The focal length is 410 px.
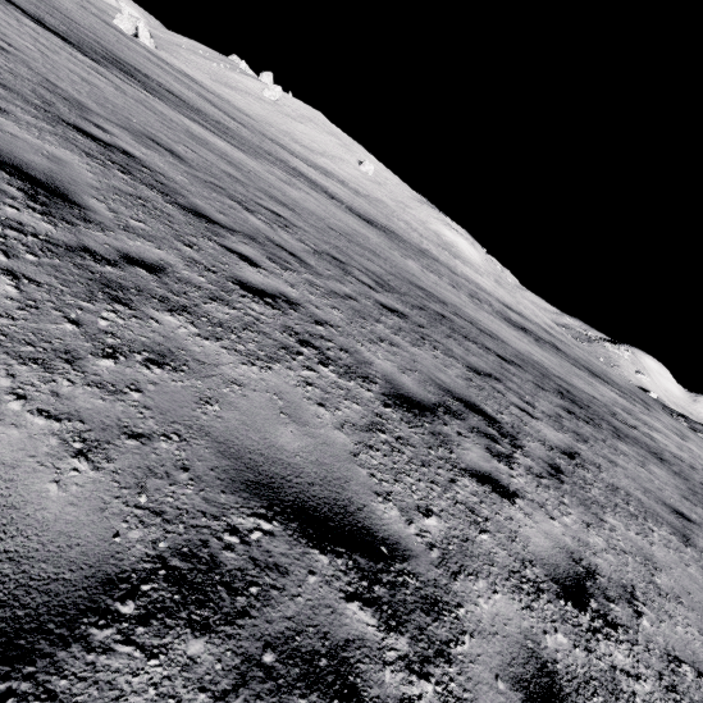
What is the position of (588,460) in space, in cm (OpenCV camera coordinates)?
(424, 193, 754)

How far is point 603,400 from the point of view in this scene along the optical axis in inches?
779

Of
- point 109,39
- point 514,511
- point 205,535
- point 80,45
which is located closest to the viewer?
point 205,535

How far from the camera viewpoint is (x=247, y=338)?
11.9ft

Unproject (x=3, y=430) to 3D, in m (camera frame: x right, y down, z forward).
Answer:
(-1.43, 0.32, 1.66)

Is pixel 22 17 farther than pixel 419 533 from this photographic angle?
Yes

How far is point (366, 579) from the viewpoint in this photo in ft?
7.19

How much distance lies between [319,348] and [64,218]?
261 centimetres

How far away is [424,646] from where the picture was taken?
207cm

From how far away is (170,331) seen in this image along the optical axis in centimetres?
301

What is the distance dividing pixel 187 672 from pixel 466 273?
62.9 meters

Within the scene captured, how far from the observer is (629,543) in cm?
512

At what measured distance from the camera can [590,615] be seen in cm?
323

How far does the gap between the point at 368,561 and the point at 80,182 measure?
4727 mm

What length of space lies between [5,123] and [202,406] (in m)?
4.62

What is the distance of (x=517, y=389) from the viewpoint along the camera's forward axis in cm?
924

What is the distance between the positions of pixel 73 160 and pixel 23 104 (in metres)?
1.77

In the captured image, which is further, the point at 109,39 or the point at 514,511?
the point at 109,39

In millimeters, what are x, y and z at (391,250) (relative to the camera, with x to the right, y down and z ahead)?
(2040, -5284, 21074)

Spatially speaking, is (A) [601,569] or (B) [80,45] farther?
(B) [80,45]

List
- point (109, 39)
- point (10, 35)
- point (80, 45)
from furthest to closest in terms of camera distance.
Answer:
point (109, 39)
point (80, 45)
point (10, 35)

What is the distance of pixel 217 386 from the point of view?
2.79 m

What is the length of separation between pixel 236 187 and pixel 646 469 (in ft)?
40.0
